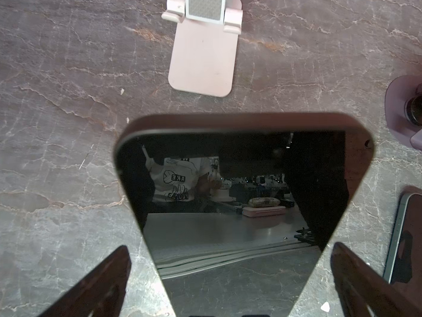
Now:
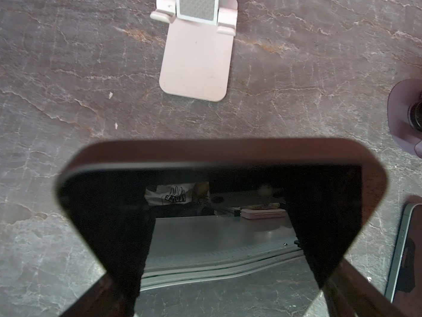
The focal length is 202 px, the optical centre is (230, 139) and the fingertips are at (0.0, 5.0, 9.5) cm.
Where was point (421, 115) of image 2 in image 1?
[417, 109]
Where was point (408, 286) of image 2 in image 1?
[406, 278]
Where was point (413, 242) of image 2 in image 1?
[410, 233]
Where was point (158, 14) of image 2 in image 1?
[169, 14]
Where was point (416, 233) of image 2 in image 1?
[412, 220]
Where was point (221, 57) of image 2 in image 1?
[227, 55]
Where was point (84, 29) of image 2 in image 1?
[96, 29]
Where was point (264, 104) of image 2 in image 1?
[267, 99]
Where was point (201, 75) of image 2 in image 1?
[207, 72]
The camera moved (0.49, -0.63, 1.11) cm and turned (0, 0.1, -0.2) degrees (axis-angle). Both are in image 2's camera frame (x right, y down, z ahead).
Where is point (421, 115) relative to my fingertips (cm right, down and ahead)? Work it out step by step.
In image 1: (417, 109)
Lens distortion: small
Corrected for the turn = (417, 109) rotated by (0, -0.1, 0.2) degrees = (416, 110)
Disparity in x = 416 - 421 = -5 px, too small to triangulate
Estimated depth ≈ 22.0 cm
Right of the camera ≈ 20.9 cm
Down from the camera ≈ -2.5 cm
Offset = (right, down, depth) - fingertips = (20.9, -2.5, 22.0) - (0.0, 5.0, 9.5) = (20.9, -7.5, 12.5) cm
Is that point where the fingertips would close? no
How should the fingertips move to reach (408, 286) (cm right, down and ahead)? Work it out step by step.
In image 1: (406, 278)
Lens distortion: small
Corrected for the turn = (406, 278) rotated by (0, -0.1, 0.2) degrees = (405, 278)
Disparity in y = 278 - 286 = -8 px, too small to triangulate
Estimated depth ≈ 19.4 cm
Right of the camera ≈ 17.2 cm
Down from the camera ≈ 13.3 cm
Offset = (right, down, depth) - fingertips = (17.2, 13.3, 19.4) - (0.0, 5.0, 9.5) = (17.2, 8.3, 9.9) cm
Is that point where the fingertips would close? no
